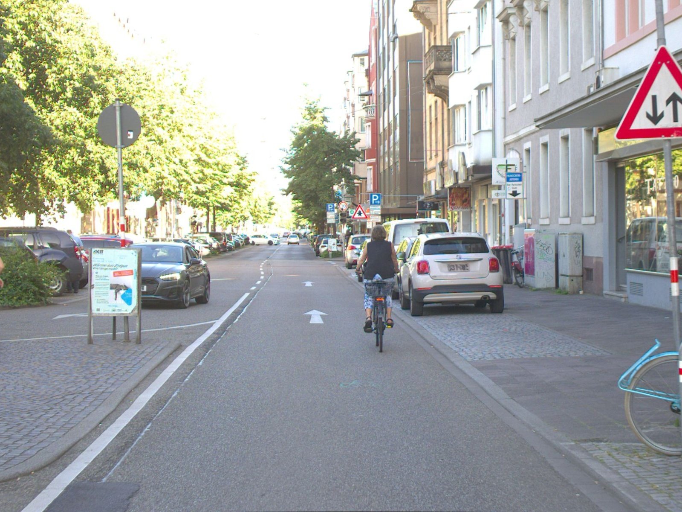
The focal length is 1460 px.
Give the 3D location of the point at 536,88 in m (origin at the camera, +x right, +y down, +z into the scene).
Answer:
(5.68, -4.83, 42.47)

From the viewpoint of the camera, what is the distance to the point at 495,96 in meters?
49.5

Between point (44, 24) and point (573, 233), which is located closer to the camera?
point (573, 233)

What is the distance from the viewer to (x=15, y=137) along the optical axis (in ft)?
113

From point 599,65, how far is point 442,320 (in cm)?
909

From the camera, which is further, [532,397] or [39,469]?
[532,397]

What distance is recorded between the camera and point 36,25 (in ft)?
128

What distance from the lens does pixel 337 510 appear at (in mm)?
8407

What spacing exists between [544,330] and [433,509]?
15.1m

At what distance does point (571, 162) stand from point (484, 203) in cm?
1873

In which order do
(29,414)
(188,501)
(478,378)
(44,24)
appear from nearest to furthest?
(188,501) → (29,414) → (478,378) → (44,24)

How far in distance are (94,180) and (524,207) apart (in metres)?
18.0

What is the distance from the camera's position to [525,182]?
131 ft

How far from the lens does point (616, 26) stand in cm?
3101

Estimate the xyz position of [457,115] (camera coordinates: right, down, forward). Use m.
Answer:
(5.20, -6.22, 65.19)

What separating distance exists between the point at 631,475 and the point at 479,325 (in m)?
15.1

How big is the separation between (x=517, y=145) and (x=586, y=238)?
13.0 metres

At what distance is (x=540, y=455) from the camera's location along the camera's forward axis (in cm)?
1067

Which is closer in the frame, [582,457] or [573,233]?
[582,457]

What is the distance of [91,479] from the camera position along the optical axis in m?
9.22

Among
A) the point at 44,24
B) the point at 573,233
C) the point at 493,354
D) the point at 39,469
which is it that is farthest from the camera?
the point at 44,24

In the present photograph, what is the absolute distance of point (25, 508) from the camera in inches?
326

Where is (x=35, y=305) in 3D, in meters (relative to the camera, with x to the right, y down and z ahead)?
(-6.15, 0.99, 29.41)
